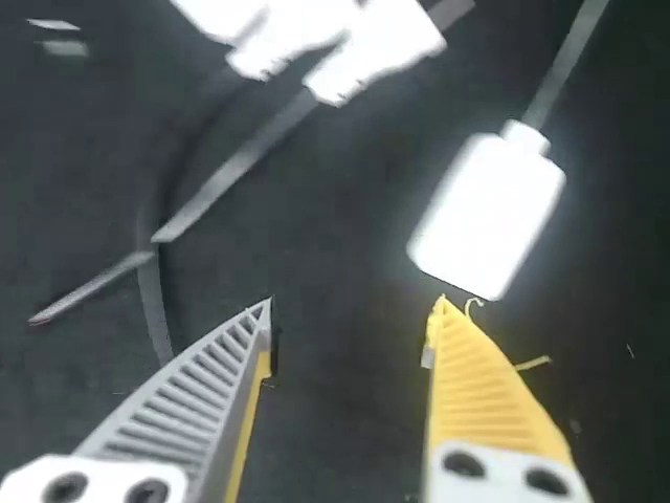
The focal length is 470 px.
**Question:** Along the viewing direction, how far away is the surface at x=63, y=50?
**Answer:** 15.1 cm

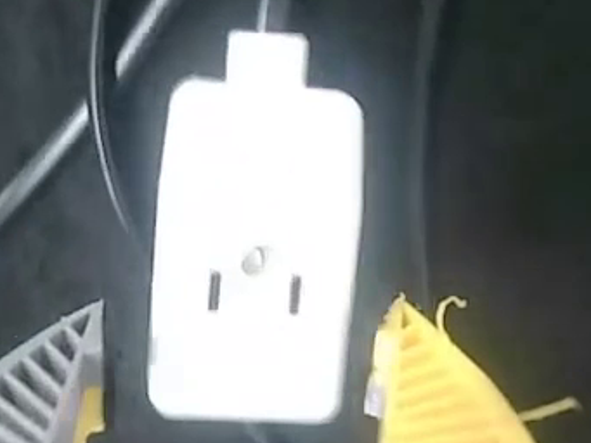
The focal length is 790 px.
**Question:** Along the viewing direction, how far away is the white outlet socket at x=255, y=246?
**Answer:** 11.1 cm

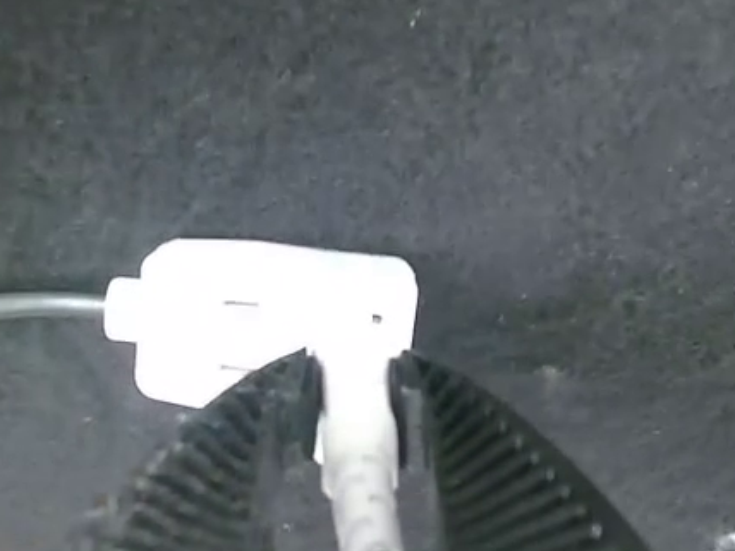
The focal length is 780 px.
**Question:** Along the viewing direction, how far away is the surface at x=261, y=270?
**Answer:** 13.1 cm

